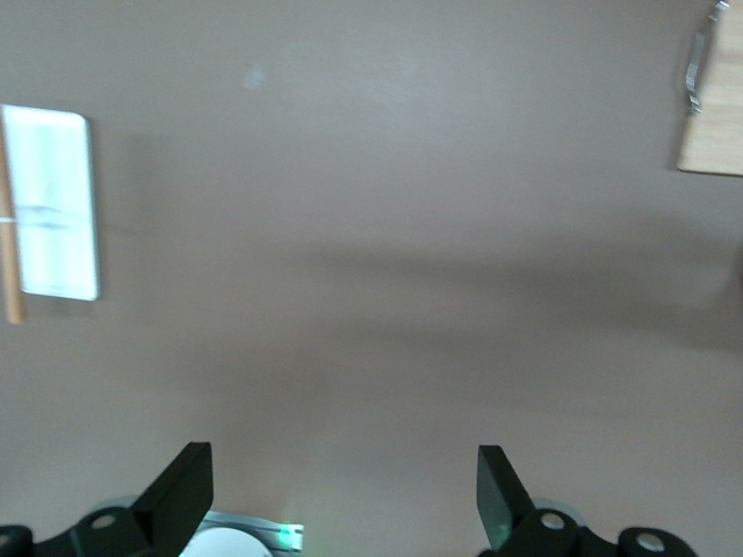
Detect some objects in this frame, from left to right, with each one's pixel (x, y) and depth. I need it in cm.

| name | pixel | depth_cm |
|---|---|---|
| wooden stick | [9, 260] | 49.8 |
| white rectangular tray | [49, 151] | 56.7 |

